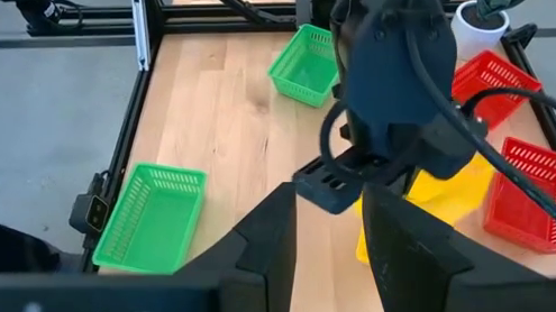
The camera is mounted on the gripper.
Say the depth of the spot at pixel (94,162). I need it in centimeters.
Approximately 158.4 centimeters.
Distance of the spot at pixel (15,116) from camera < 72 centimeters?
no
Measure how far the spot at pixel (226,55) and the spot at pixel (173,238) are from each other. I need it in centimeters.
It's about 39.0 centimeters.
